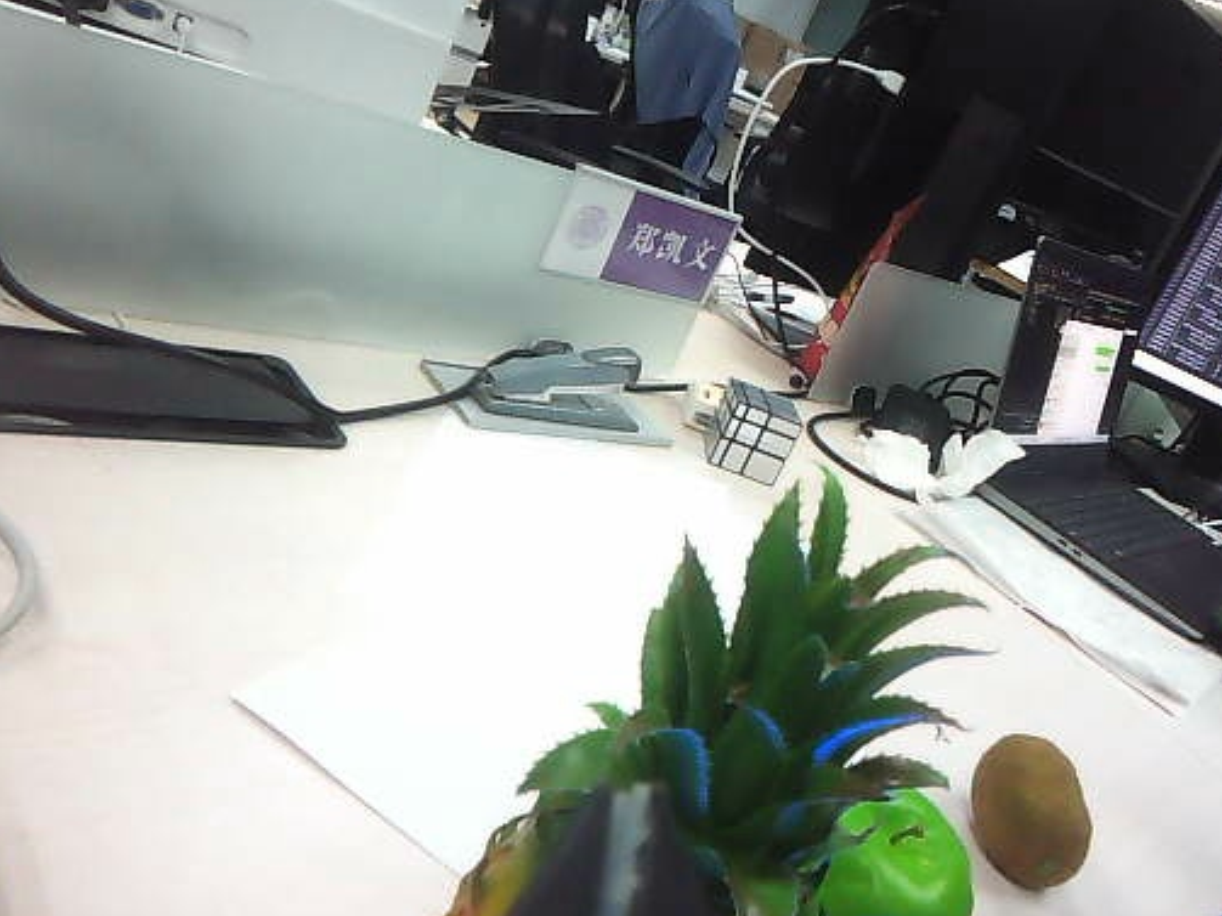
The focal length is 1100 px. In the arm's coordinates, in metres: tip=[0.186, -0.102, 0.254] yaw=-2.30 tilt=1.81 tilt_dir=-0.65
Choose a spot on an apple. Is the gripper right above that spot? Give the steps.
Apple: at (897, 873)
Where the gripper would land: below the picture
Error right in the picture ≈ 0.143 m
Error up in the picture ≈ 0.260 m
Picture right, in the arm's axes = (cos(yaw), sin(yaw)) = (cos(-2.30), sin(-2.30)) = (-0.666, -0.746)
Picture up, in the arm's axes = (-sin(yaw), cos(yaw)) = (0.746, -0.666)
Move = error right × picture right + error up × picture up = 0.143 × (-0.666, -0.746) + 0.260 × (0.746, -0.666) = (0.099, -0.280) m
Target = tip + move = (0.186, -0.102) + (0.099, -0.280) = (0.285, -0.382) m
Distance to move = √(0.099² + (-0.280)²) = 0.297 m
Lined up (within 0.02 m)? 0.297 ≥ 0.02, so no
